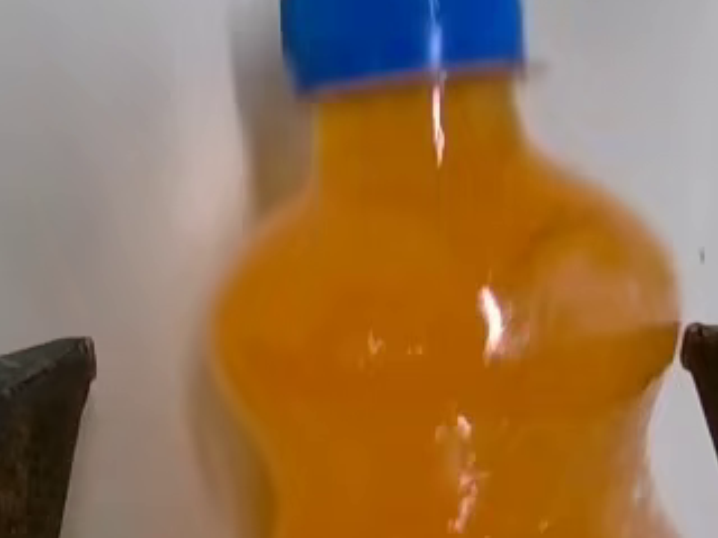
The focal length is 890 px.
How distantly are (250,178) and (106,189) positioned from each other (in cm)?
2.2

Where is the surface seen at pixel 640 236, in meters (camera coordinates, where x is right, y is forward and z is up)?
(0.033, 0.106, 0.004)

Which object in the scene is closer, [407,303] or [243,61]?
[407,303]

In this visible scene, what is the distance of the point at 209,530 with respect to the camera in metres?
0.120

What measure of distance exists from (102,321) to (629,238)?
0.215ft

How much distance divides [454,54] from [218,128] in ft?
0.122

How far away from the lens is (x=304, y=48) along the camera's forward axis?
106 mm

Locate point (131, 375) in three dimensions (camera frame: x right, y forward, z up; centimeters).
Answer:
(-3.0, 11.5, -1.4)

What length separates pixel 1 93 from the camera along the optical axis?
0.349 feet

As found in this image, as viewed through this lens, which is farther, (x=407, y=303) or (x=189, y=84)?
(x=189, y=84)

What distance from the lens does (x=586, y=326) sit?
0.094 metres

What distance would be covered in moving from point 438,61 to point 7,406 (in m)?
0.060

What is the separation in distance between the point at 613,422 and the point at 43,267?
70mm

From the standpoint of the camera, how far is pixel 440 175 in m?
0.095

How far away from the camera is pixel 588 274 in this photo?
96 millimetres

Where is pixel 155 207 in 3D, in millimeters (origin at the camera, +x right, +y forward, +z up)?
(-27, 118, 8)

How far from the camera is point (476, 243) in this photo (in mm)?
94

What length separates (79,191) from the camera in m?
0.112

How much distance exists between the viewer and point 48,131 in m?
0.110
